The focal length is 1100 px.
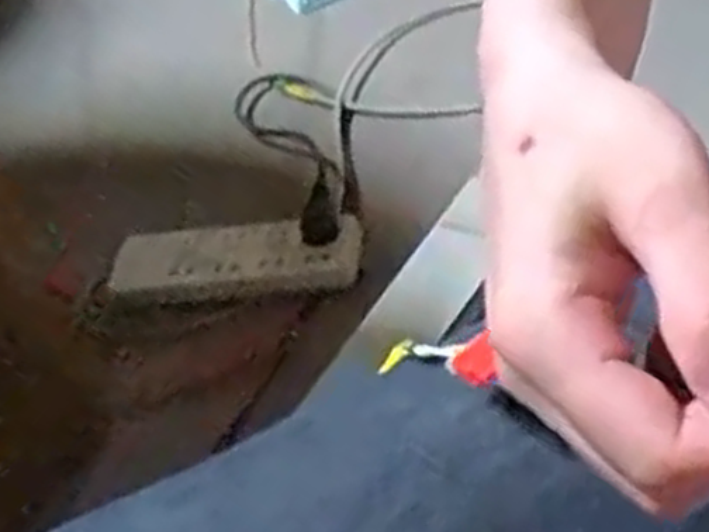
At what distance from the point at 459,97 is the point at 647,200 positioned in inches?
41.47

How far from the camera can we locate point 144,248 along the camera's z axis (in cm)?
106.4

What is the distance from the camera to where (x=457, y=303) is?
0.764 m

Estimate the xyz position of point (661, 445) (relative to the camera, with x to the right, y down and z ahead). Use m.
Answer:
(0.057, 0.033, 0.202)

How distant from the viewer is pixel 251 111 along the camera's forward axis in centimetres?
120.7

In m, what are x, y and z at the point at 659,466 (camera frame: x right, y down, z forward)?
(0.056, 0.037, 0.202)

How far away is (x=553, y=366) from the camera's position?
0.210 metres

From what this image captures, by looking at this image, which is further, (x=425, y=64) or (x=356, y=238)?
(x=425, y=64)

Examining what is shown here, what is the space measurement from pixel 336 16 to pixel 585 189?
3.898 ft

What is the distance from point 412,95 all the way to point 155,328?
1.410 ft

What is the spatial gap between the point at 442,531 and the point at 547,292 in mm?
217

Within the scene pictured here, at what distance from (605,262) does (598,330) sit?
1.4 centimetres

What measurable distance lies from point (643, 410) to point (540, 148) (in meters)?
0.057

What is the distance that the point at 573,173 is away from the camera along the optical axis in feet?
0.708

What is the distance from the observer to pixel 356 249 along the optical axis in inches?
40.85

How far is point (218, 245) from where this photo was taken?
3.429ft

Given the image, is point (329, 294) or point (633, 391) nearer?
point (633, 391)

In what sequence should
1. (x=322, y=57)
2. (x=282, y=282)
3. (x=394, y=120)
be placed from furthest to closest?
(x=322, y=57), (x=394, y=120), (x=282, y=282)

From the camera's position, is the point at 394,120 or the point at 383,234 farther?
the point at 394,120

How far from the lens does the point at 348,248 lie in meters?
1.034

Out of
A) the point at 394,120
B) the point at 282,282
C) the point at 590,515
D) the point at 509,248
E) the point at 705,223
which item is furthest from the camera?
the point at 394,120

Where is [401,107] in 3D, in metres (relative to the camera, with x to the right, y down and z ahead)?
(0.052, -0.175, 1.208)

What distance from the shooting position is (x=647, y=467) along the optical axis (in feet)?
0.664
